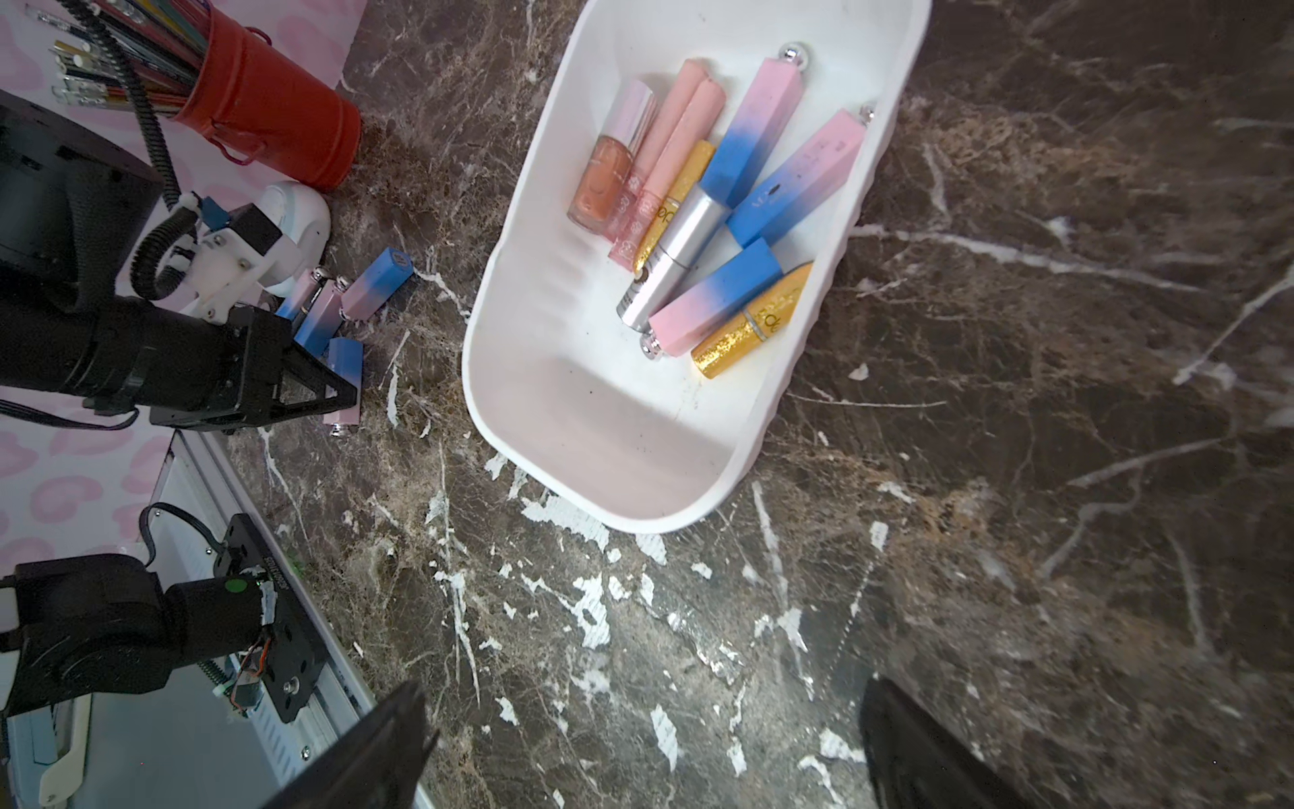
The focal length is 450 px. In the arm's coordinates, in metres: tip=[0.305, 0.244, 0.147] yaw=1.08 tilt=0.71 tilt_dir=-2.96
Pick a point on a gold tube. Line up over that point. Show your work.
Gold tube: at (698, 158)
Spot straight below the gripper: (781, 538)
Gap right in the image ~ -0.040 m
Gap up in the image ~ 0.186 m
Image right, in the arm's axes = (cos(yaw), sin(yaw)) = (cos(1.08), sin(1.08)) = (0.471, 0.882)
Image up, in the arm's axes = (-sin(yaw), cos(yaw)) = (-0.882, 0.471)
Move = gap right * image right + gap up * image up = -0.040 * (0.471, 0.882) + 0.186 * (-0.882, 0.471) = (-0.183, 0.052) m
New position = tip + move = (0.305, 0.244) + (-0.183, 0.052) = (0.122, 0.296) m
Distance to move = sqrt((-0.183)**2 + 0.052**2) = 0.190 m
Lined up already (within 0.02 m)? 0.190 >= 0.02, so no
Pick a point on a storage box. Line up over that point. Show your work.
Storage box: at (635, 436)
Spot straight below the gripper: (781, 538)
Gap right in the image ~ -0.082 m
Gap up in the image ~ 0.046 m
Image right, in the arm's axes = (cos(yaw), sin(yaw)) = (cos(1.08), sin(1.08)) = (0.471, 0.882)
Image up, in the arm's axes = (-sin(yaw), cos(yaw)) = (-0.882, 0.471)
Move = gap right * image right + gap up * image up = -0.082 * (0.471, 0.882) + 0.046 * (-0.882, 0.471) = (-0.079, -0.051) m
New position = tip + move = (0.305, 0.244) + (-0.079, -0.051) = (0.226, 0.193) m
Distance to move = sqrt((-0.079)**2 + (-0.051)**2) = 0.094 m
Lined up already (within 0.02 m)? 0.094 >= 0.02, so no
